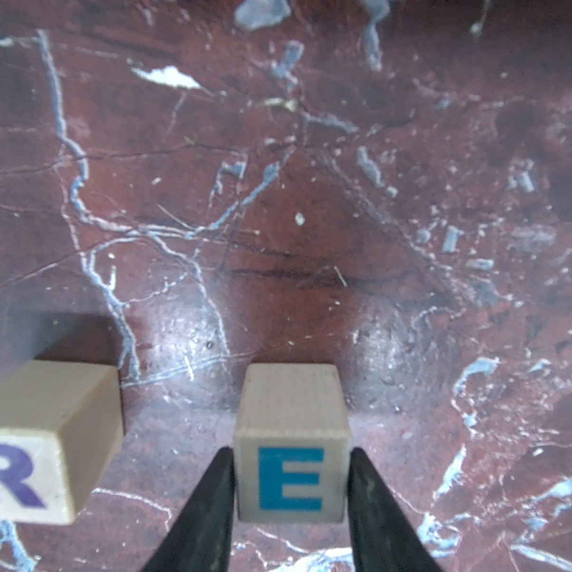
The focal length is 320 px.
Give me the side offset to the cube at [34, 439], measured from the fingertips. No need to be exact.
left by 0.06 m
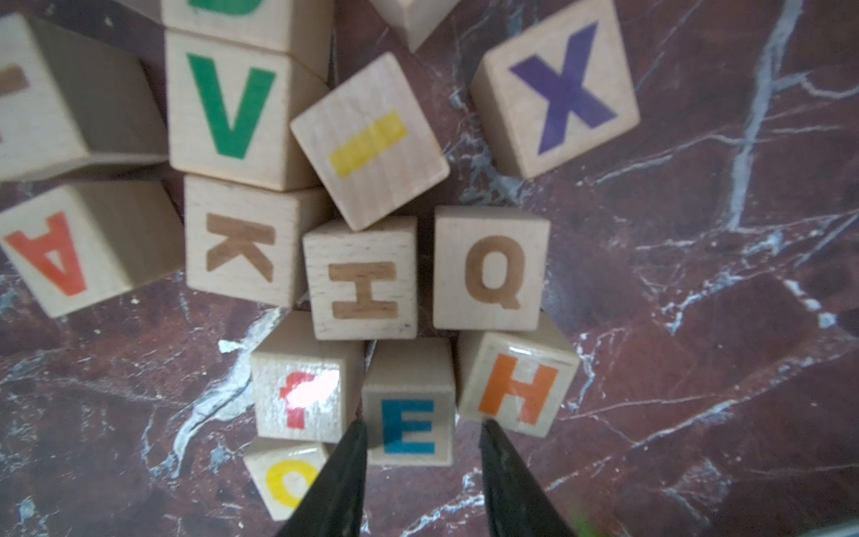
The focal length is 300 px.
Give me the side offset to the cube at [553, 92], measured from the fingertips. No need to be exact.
right by 0.03 m
